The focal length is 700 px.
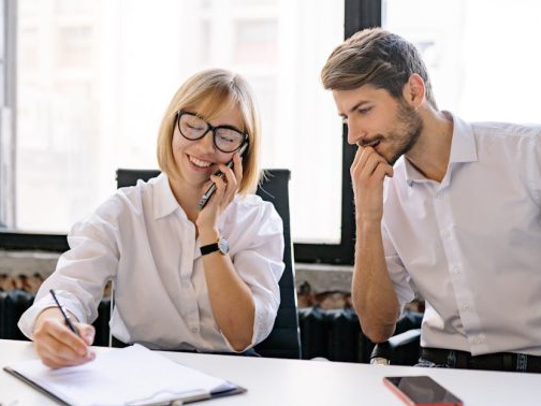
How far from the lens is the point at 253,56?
256cm

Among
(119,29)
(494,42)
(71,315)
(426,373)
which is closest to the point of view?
(426,373)

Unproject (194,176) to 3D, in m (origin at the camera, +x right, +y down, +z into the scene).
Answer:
(-0.19, -0.07, 1.81)

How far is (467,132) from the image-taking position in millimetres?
1682

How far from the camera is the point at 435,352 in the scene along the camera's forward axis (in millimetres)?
1707

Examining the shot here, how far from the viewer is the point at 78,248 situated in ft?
5.37

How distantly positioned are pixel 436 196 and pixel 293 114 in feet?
3.14

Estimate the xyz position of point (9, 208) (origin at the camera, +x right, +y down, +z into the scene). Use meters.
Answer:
(-1.07, 0.02, 2.90)

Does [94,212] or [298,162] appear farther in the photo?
[298,162]

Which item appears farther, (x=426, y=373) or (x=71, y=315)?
(x=71, y=315)

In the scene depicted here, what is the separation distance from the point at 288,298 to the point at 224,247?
27 cm

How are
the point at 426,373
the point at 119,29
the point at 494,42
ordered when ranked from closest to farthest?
the point at 426,373 < the point at 494,42 < the point at 119,29

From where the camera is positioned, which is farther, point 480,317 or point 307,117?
point 307,117

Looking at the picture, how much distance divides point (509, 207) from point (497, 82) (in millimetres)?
811

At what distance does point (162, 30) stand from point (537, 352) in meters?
1.79

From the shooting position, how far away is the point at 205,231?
1.71 m

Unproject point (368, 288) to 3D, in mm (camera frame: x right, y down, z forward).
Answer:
(244, 212, 1738)

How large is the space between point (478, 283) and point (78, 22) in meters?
1.91

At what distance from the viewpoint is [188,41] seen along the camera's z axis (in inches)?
104

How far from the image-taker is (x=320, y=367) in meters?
1.23

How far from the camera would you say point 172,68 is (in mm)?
2665

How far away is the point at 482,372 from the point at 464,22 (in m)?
1.49

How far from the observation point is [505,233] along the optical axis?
5.34 ft
